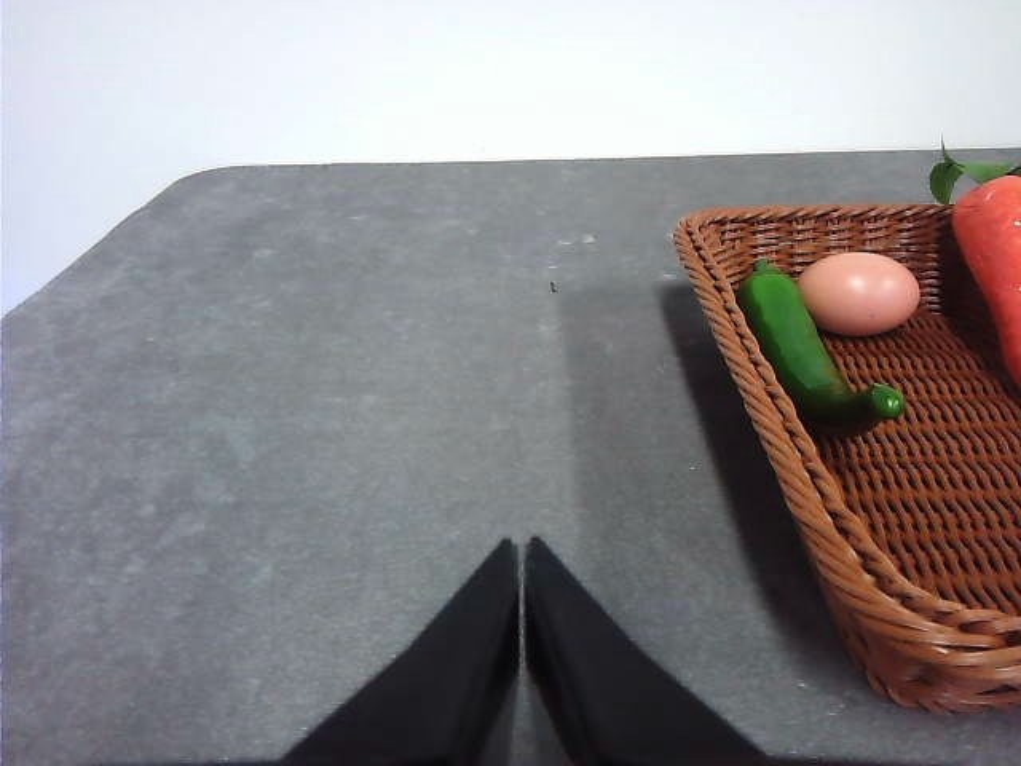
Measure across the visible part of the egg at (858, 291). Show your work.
True span ≈ 4.3 cm
Edge pixels: (853, 253), (865, 335)
Span in pixels = √((865 − 853)² + (335 − 253)²) = 83 px
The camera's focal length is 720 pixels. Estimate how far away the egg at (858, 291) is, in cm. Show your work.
Depth = focal length × true span / span in pixels = 720 × 4.3 / 83 = 37.3 cm
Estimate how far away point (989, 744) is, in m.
0.211
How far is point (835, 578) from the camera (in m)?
0.189
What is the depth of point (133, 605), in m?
0.262
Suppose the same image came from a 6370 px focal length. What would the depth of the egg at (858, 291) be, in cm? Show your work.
Depth = focal length × true span / span in pixels = 6370 × 4.3 / 83 = 330.0 cm
